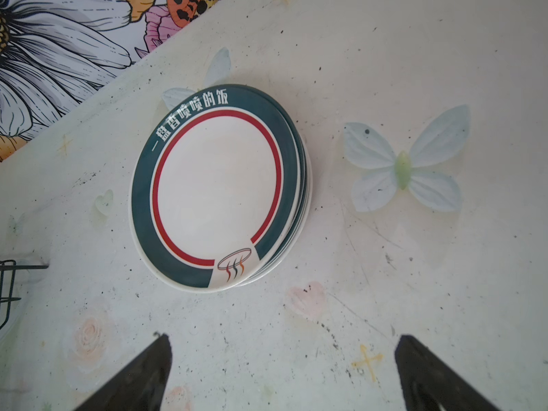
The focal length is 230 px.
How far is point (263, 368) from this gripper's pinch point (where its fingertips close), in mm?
145

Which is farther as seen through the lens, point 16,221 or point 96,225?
point 16,221

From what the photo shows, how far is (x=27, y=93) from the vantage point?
355 mm

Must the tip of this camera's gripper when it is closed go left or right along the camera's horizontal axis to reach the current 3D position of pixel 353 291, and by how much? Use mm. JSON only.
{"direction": "right", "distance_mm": 67}

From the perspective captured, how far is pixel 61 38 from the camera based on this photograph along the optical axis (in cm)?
31.3

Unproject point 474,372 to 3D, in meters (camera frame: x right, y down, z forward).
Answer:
(0.148, 0.114, 0.156)

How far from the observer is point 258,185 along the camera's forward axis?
0.21 metres

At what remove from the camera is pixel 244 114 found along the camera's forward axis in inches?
8.87

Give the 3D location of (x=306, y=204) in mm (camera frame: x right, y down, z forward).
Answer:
(28, 1, 199)

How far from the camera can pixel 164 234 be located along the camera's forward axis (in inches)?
9.18

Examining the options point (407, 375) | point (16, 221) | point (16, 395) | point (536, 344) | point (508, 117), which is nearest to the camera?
point (407, 375)

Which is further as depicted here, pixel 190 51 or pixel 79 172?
pixel 79 172

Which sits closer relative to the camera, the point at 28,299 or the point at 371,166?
the point at 371,166

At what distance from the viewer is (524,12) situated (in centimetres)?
19.0

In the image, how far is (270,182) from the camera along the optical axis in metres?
0.21

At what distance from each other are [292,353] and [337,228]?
11.4 centimetres

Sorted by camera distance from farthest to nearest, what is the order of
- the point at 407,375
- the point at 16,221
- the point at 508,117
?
the point at 16,221 → the point at 508,117 → the point at 407,375

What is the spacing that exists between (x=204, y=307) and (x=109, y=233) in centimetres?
17.1

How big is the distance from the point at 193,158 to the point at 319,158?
0.13 m

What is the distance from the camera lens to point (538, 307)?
151mm

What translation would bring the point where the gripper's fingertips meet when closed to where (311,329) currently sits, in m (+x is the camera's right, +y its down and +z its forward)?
(0.031, 0.050, 0.109)

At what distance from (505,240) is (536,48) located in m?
0.15

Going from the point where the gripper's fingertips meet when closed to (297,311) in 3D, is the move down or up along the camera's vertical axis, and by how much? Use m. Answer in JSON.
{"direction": "down", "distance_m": 0.037}

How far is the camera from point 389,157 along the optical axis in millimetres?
205

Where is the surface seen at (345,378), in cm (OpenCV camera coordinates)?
(6.1, 13.6, 18.3)

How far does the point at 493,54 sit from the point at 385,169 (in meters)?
0.12

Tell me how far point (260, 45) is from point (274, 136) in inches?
5.44
